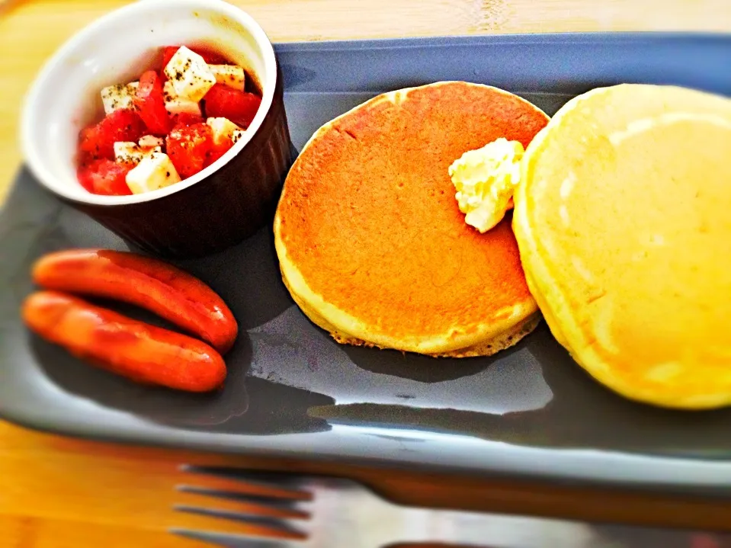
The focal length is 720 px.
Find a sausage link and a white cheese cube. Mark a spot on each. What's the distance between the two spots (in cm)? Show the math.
Sausage link: at (142, 289), depth ≈ 25.1 cm
White cheese cube: at (152, 174), depth ≈ 23.8 cm
Difference in the image plane ≈ 3.9 cm
Depth difference = 25.1 − 23.8 = 1.3 cm
Distance = √(difference in the image plane² + depth difference²) = √(3.9² + 1.3²) = 4.1 cm
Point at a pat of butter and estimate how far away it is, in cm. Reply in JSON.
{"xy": [487, 181], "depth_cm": 25.0}
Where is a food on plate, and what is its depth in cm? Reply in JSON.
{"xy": [405, 225], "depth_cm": 25.8}
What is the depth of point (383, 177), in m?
0.266
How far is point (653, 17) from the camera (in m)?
0.291
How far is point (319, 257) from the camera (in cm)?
25.8
